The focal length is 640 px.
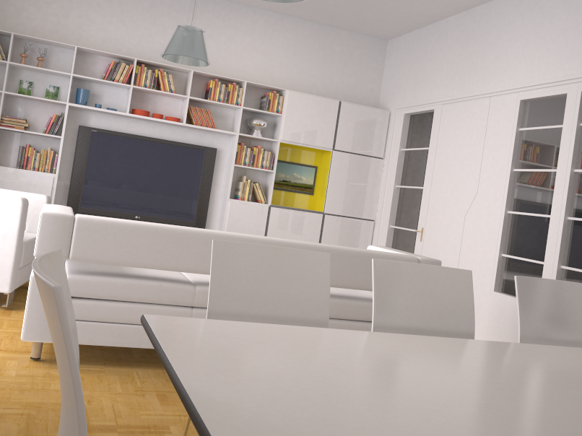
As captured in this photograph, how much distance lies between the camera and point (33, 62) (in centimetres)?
721

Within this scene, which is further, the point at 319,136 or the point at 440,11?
the point at 319,136

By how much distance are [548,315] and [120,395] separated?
83.0 inches

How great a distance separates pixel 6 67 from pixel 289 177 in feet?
11.8

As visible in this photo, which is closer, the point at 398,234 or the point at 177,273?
the point at 177,273

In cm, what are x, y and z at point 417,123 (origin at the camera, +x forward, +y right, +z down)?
(845, 168, -125)

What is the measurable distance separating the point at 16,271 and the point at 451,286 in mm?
3447

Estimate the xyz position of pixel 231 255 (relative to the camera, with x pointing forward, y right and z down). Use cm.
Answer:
(237, -22, 14)

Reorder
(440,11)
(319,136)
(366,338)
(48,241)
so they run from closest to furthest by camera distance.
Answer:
(366,338) → (48,241) → (440,11) → (319,136)

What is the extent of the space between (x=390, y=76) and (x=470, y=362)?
717cm

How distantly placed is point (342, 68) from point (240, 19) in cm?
153

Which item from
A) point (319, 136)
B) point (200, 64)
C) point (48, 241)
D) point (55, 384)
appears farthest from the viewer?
point (319, 136)

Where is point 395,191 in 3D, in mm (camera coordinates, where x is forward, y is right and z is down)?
(8159, 1328, -337)

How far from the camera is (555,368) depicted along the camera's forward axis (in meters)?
1.98

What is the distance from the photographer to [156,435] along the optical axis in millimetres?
2861

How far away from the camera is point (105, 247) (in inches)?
144

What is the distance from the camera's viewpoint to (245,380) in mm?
1361

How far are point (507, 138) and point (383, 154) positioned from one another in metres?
2.45

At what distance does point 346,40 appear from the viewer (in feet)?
28.2

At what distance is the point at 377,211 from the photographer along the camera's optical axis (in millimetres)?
8501

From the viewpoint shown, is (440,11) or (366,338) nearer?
(366,338)

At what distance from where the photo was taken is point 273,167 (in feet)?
26.4

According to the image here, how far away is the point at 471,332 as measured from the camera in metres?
2.67
